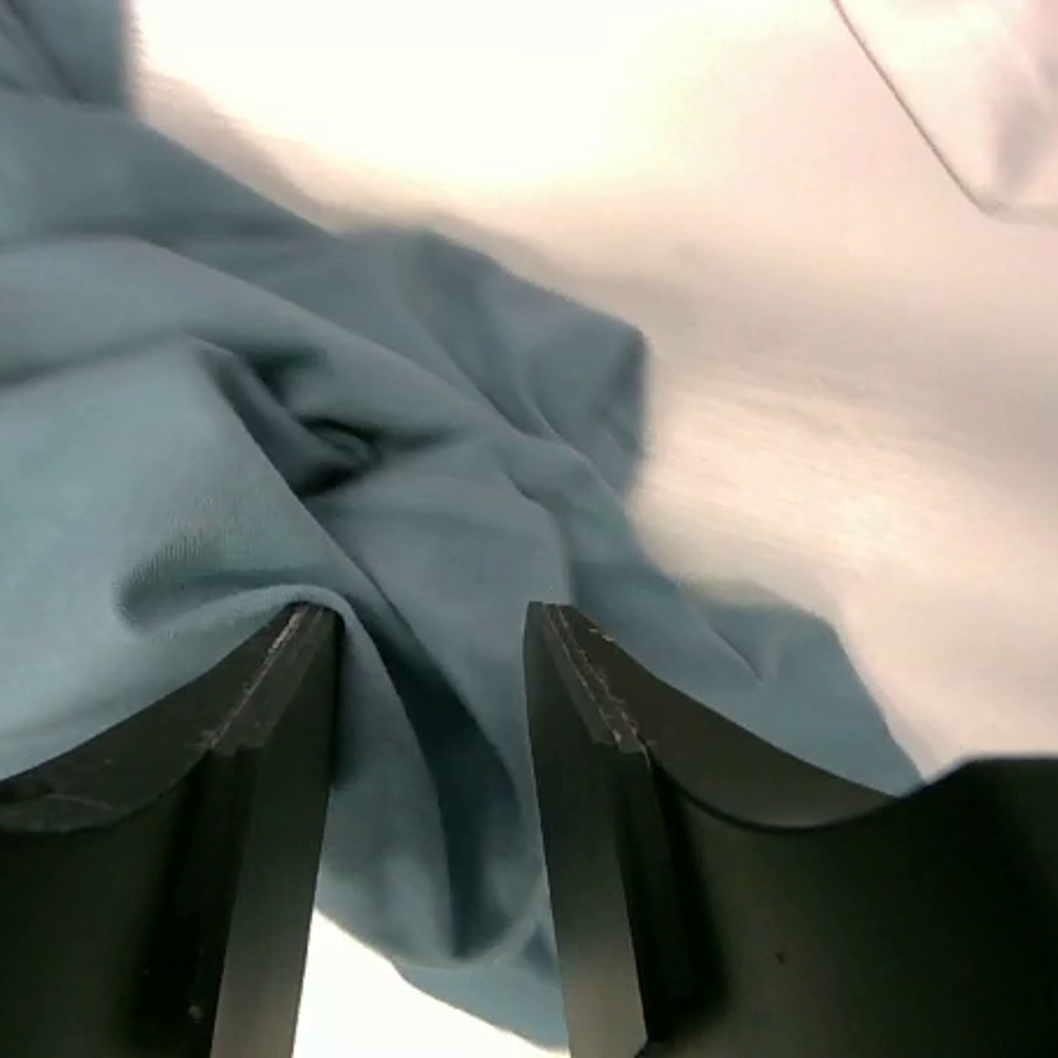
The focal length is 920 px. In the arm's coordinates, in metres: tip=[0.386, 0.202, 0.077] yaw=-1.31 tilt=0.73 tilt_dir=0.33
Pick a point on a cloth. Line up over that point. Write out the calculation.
Cloth: pixel (103, 411)
Where the gripper would land: (436, 603)
Offset right in the picture ≈ -0.059 m
Offset up in the picture ≈ 0.034 m
Picture right, in the arm's axes = (cos(yaw), sin(yaw)) = (cos(-1.31), sin(-1.31)) = (0.258, -0.966)
Picture up, in the arm's axes = (-sin(yaw), cos(yaw)) = (0.966, 0.258)
Move = offset right × picture right + offset up × picture up = -0.059 × (0.258, -0.966) + 0.034 × (0.966, 0.258) = (0.018, 0.066) m
New position = tip + move = (0.386, 0.202) + (0.018, 0.066) = (0.404, 0.268) m
Length of the move = √(0.018² + 0.066²) = 0.068 m
Lined up before moving (within 0.02 m)? 0.068 ≥ 0.02, so no
